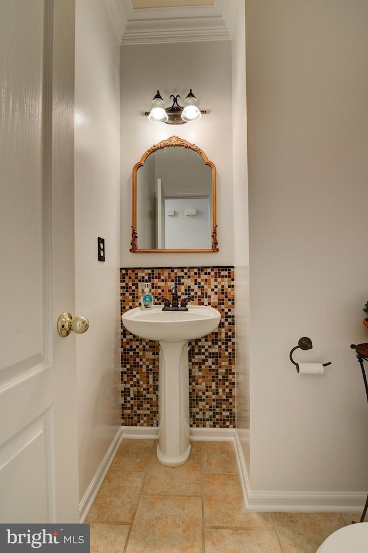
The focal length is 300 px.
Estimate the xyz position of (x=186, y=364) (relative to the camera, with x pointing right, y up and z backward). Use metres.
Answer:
(0.02, -0.56, -1.90)

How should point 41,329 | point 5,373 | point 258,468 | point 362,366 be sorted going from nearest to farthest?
point 5,373
point 41,329
point 362,366
point 258,468

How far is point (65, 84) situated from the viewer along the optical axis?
748 millimetres

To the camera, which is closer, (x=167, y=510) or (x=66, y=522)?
(x=66, y=522)

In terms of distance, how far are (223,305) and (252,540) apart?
123 cm

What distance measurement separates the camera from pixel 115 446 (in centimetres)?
194

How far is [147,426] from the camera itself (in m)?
2.12

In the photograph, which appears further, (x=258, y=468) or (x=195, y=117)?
(x=195, y=117)

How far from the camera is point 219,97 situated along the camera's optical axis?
2.10 metres

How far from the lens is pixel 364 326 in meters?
1.40

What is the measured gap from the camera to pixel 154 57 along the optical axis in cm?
213

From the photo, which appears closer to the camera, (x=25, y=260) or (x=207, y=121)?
(x=25, y=260)

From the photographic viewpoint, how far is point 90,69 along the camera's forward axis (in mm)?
1568

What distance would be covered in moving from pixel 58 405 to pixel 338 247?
1.34 meters

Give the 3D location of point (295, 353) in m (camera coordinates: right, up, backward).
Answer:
(0.54, -0.37, -1.44)

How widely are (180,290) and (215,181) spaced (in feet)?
2.67

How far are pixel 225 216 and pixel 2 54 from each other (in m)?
1.71

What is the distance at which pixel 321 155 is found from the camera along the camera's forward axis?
142 cm

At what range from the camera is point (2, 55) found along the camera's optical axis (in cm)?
51

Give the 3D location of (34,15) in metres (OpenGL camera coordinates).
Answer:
(-0.31, 0.53, -0.61)

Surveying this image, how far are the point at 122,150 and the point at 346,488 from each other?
239cm

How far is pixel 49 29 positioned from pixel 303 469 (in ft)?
6.19

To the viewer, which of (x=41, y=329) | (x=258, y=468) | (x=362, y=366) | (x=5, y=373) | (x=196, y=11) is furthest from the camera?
(x=196, y=11)
